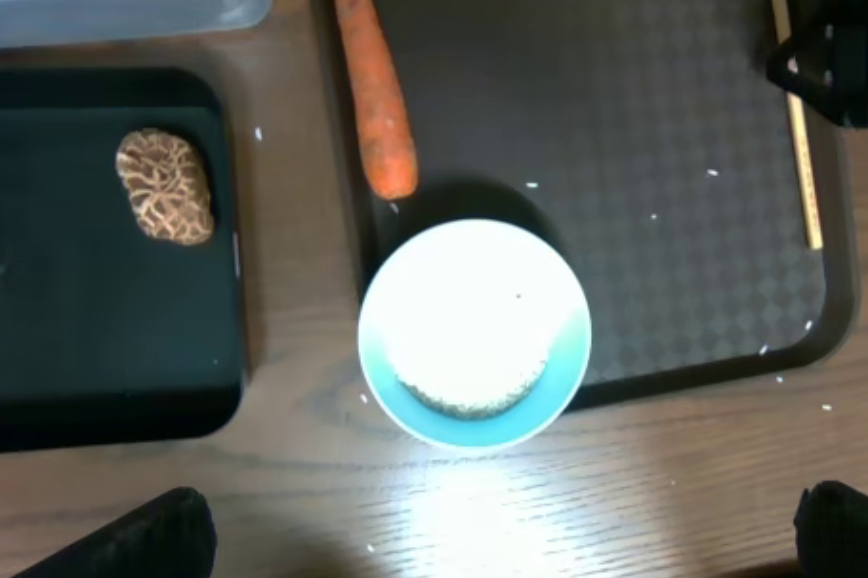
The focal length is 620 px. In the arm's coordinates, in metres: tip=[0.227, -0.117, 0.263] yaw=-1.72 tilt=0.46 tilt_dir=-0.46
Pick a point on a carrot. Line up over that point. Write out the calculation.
Carrot: pixel (376, 88)
Where the gripper would land: (436, 347)
Offset right in the picture ≈ -0.034 m
Offset up in the picture ≈ 0.139 m
Picture right, in the arm's axes = (cos(yaw), sin(yaw)) = (cos(-1.72), sin(-1.72)) = (-0.149, -0.989)
Picture up, in the arm's axes = (-sin(yaw), cos(yaw)) = (0.989, -0.149)
Move = offset right * picture right + offset up * picture up = -0.034 * (-0.149, -0.989) + 0.139 * (0.989, -0.149) = (0.143, 0.013) m
New position = tip + move = (0.227, -0.117) + (0.143, 0.013) = (0.370, -0.104) m
Length of the move = sqrt(0.143^2 + 0.013^2) = 0.144 m
Lined up before the move (within 0.02 m)? 0.144 >= 0.02, so no
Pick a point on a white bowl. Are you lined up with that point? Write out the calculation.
White bowl: pixel (474, 332)
Where the gripper would land: (436, 347)
Offset right in the picture ≈ 0.021 m
Offset up in the picture ≈ 0.008 m
Picture right, in the arm's axes = (cos(yaw), sin(yaw)) = (cos(-1.72), sin(-1.72)) = (-0.149, -0.989)
Picture up, in the arm's axes = (-sin(yaw), cos(yaw)) = (0.989, -0.149)
Move = offset right * picture right + offset up * picture up = 0.021 * (-0.149, -0.989) + 0.008 * (0.989, -0.149) = (0.005, -0.022) m
New position = tip + move = (0.227, -0.117) + (0.005, -0.022) = (0.232, -0.139) m
Length of the move = sqrt(0.005^2 + (-0.022)^2) = 0.023 m
Lined up (within 0.02 m)? 0.023 >= 0.02, so no
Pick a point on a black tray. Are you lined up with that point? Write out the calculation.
Black tray: pixel (4, 334)
Where the gripper would land: (436, 347)
Offset right in the picture ≈ -0.233 m
Offset up in the picture ≈ 0.005 m
Picture right, in the arm's axes = (cos(yaw), sin(yaw)) = (cos(-1.72), sin(-1.72)) = (-0.149, -0.989)
Picture up, in the arm's axes = (-sin(yaw), cos(yaw)) = (0.989, -0.149)
Move = offset right * picture right + offset up * picture up = -0.233 * (-0.149, -0.989) + 0.005 * (0.989, -0.149) = (0.040, 0.230) m
New position = tip + move = (0.227, -0.117) + (0.040, 0.230) = (0.267, 0.113) m
Length of the move = sqrt(0.040^2 + 0.230^2) = 0.233 m
Lined up (within 0.02 m)? 0.233 >= 0.02, so no
